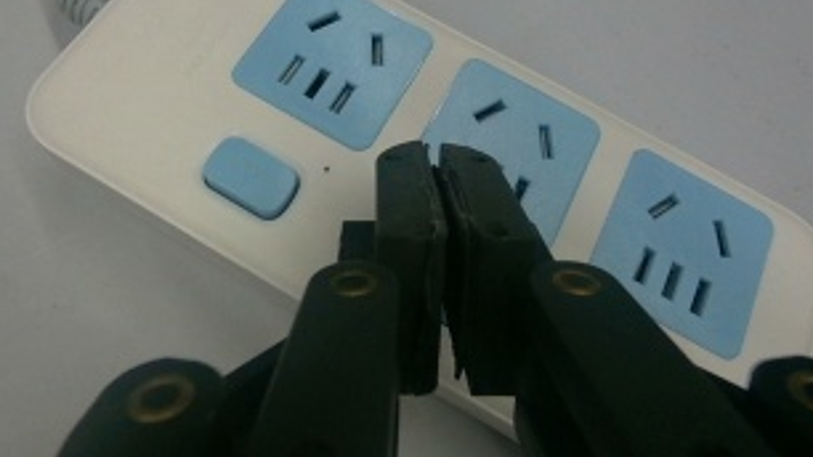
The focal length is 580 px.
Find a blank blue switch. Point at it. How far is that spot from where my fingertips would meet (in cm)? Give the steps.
Where the fingertips would meet: pixel (426, 203), depth ≈ 11.2 cm
Blank blue switch: pixel (251, 176), depth ≈ 11.4 cm
Ahead = object depth − fingertip depth = 11.4 − 11.2 = 0.2 cm
Right of the fingertips ≈ -3.5 cm
Down from the fingertips ≈ -0.5 cm
Distance = √(ahead² + right² + down²) = √(0.2² + (-3.5)² + (-0.5)²) = 3.5 cm
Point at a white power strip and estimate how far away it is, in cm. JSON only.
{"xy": [352, 192], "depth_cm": 11.6}
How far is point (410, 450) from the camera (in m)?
0.13
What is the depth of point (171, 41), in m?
0.12
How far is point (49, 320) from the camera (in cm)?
12.9
